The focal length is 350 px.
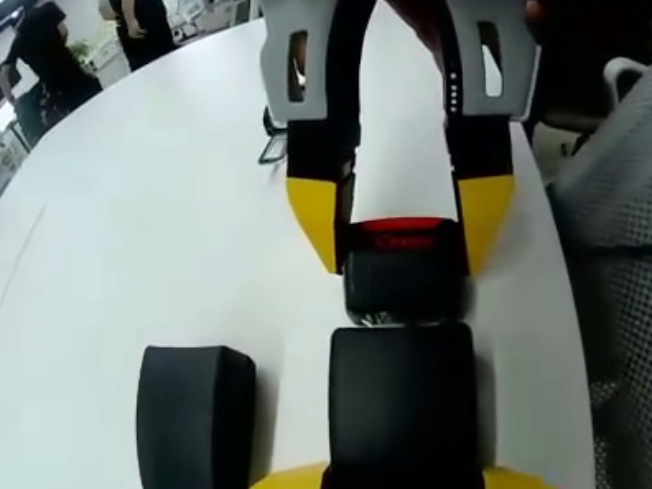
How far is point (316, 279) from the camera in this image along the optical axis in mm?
173

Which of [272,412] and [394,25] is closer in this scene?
[272,412]

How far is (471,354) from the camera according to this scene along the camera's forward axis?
0.330 ft

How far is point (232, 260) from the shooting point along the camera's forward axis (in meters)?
0.195

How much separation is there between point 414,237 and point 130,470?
187 millimetres

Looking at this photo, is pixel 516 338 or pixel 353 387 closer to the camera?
pixel 353 387

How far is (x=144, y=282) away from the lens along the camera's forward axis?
20.8 cm

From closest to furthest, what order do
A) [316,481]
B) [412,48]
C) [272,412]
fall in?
[316,481] < [272,412] < [412,48]

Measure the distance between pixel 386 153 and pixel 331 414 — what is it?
6.44 inches

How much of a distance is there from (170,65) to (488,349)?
0.647 m

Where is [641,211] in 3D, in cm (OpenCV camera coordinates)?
(14.5, -2.3, 11.5)

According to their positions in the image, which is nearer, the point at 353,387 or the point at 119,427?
the point at 353,387

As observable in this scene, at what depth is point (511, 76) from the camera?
97 mm

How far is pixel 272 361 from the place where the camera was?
0.502 ft

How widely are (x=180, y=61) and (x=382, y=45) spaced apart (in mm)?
377

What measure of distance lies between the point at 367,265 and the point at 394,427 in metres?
0.065

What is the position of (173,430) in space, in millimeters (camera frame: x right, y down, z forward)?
(-64, 68, 115)

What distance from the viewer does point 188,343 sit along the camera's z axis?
171 millimetres

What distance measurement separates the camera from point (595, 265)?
0.144m

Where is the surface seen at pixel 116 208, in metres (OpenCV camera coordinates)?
(-0.191, -0.039, 0.274)

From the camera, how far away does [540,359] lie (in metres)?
0.120

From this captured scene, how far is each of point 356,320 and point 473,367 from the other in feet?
0.184

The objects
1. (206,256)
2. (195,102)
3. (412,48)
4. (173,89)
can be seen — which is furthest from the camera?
(173,89)
